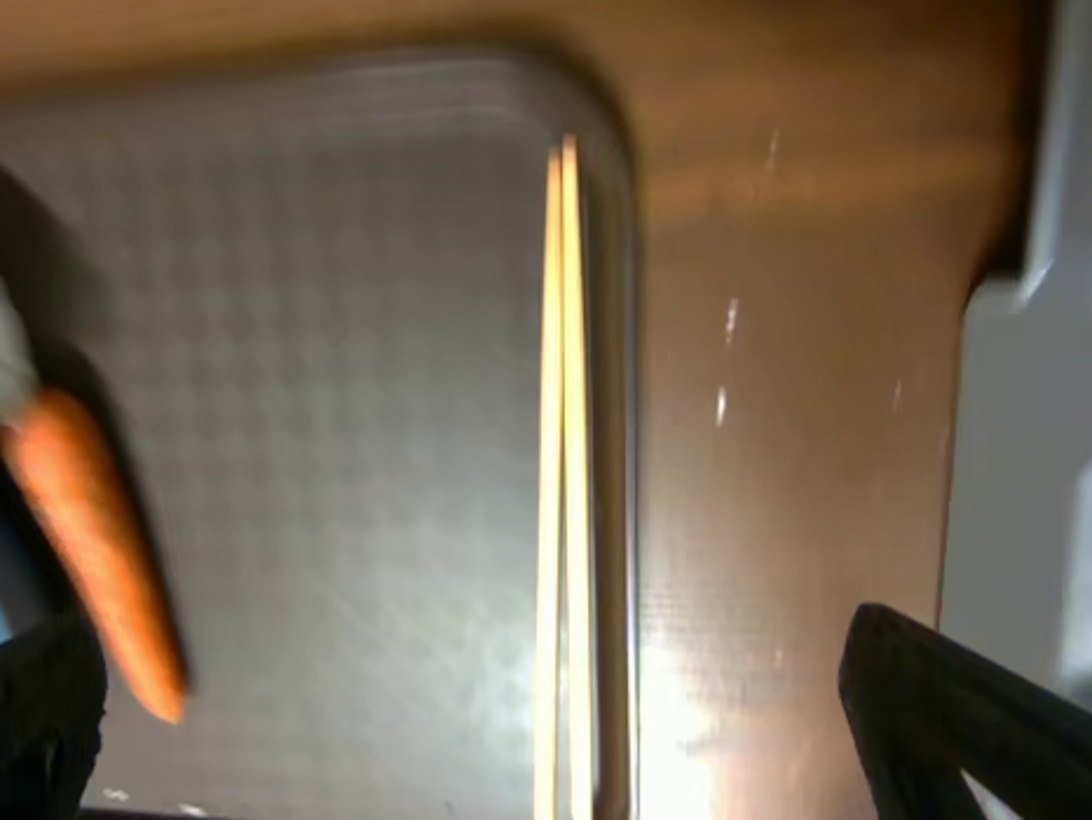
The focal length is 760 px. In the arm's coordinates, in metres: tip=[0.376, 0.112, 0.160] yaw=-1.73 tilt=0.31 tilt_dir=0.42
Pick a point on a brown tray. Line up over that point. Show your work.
Brown tray: at (345, 329)
Going straight down, the gripper lands at: (542, 417)
Error right in the picture ≈ -0.068 m
Error up in the picture ≈ 0.029 m
Picture right, in the arm's axes = (cos(yaw), sin(yaw)) = (cos(-1.73), sin(-1.73)) = (-0.159, -0.987)
Picture up, in the arm's axes = (-sin(yaw), cos(yaw)) = (0.987, -0.159)
Move = error right × picture right + error up × picture up = -0.068 × (-0.159, -0.987) + 0.029 × (0.987, -0.159) = (0.039, 0.063) m
Goal = tip + move = (0.376, 0.112) + (0.039, 0.063) = (0.415, 0.175) m
Distance to move = √(0.039² + 0.063²) = 0.074 m
Lined up already (within 0.02 m)? 0.074 ≥ 0.02, so no
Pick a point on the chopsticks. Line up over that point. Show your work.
Chopsticks: at (568, 446)
Going straight down, the gripper lands at: (542, 417)
Error right in the picture ≈ 0.009 m
Error up in the picture ≈ -0.010 m
Picture right, in the arm's axes = (cos(yaw), sin(yaw)) = (cos(-1.73), sin(-1.73)) = (-0.159, -0.987)
Picture up, in the arm's axes = (-sin(yaw), cos(yaw)) = (0.987, -0.159)
Move = error right × picture right + error up × picture up = 0.009 × (-0.159, -0.987) + (-0.010) × (0.987, -0.159) = (-0.011, -0.007) m
Goal = tip + move = (0.376, 0.112) + (-0.011, -0.007) = (0.365, 0.105) m
Distance to move = √((-0.011)² + (-0.007)²) = 0.013 m
Lined up already (within 0.02 m)? 0.013 < 0.02, so yes
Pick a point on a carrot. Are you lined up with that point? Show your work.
Carrot: at (97, 551)
Going straight down, the gripper lands at: (542, 417)
Error right in the picture ≈ -0.155 m
Error up in the picture ≈ -0.050 m
Picture right, in the arm's axes = (cos(yaw), sin(yaw)) = (cos(-1.73), sin(-1.73)) = (-0.159, -0.987)
Picture up, in the arm's axes = (-sin(yaw), cos(yaw)) = (0.987, -0.159)
Move = error right × picture right + error up × picture up = -0.155 × (-0.159, -0.987) + (-0.050) × (0.987, -0.159) = (-0.025, 0.161) m
Goal = tip + move = (0.376, 0.112) + (-0.025, 0.161) = (0.351, 0.273) m
Distance to move = √((-0.025)² + 0.161²) = 0.163 m
Lined up (within 0.02 m)? 0.163 ≥ 0.02, so no
